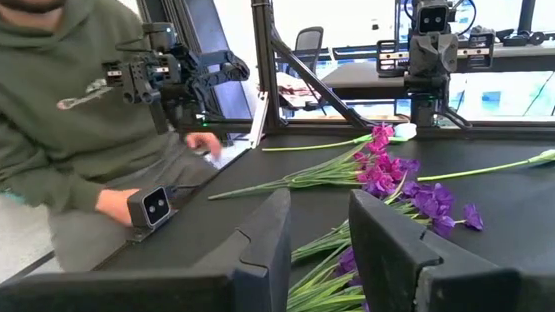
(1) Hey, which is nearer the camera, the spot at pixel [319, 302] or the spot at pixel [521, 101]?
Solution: the spot at pixel [319, 302]
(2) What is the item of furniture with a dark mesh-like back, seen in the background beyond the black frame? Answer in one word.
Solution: Chair
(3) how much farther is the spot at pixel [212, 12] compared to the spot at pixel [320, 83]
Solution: 245 centimeters
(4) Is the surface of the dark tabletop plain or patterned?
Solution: Plain, with no pattern
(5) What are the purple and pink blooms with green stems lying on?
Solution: They are lying on the dark tabletop.
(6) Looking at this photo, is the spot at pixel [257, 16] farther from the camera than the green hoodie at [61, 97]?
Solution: yes
